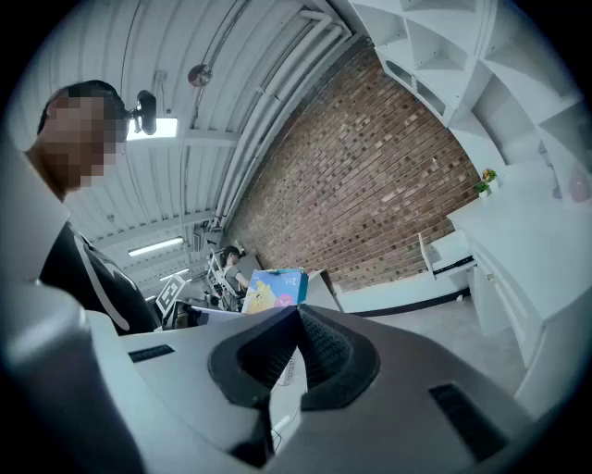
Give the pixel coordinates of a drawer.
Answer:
(450, 253)

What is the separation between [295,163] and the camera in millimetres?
1586

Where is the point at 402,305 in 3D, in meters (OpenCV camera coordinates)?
(1.038, 0.686, 1.095)

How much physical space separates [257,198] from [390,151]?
1.969 meters

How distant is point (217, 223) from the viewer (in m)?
3.057

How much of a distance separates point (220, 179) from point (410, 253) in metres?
3.017

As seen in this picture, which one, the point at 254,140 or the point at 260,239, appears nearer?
the point at 254,140

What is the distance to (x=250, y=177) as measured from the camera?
2.204 m

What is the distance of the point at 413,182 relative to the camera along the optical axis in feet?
2.878

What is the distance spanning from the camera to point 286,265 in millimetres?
2228

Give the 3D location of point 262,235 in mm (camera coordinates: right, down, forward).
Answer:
(-615, -4, 2462)

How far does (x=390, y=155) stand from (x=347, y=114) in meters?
0.570

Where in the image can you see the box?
(275, 289)

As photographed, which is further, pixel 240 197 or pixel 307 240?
pixel 240 197

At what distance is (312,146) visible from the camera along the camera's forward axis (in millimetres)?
1378

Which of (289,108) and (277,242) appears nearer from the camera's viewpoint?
(289,108)

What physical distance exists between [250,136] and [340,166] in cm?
123.7

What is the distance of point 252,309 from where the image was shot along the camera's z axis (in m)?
0.177

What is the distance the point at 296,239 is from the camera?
191.4cm
